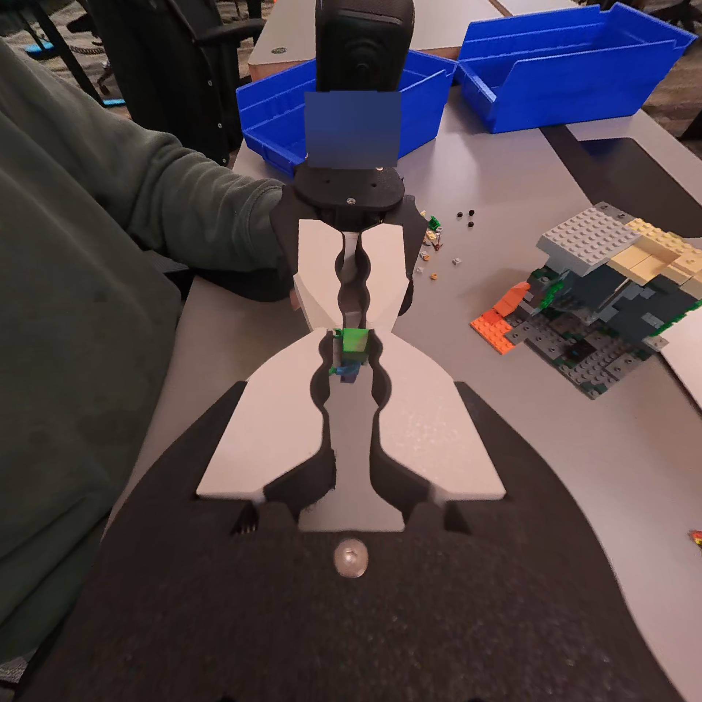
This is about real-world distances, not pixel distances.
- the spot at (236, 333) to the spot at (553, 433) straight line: 339mm
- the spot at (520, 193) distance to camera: 444mm
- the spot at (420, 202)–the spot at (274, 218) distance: 344mm
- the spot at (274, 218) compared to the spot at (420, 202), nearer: the spot at (274, 218)
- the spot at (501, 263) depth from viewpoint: 375mm
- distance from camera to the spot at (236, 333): 344mm
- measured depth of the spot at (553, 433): 264mm
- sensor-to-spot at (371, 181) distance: 195mm
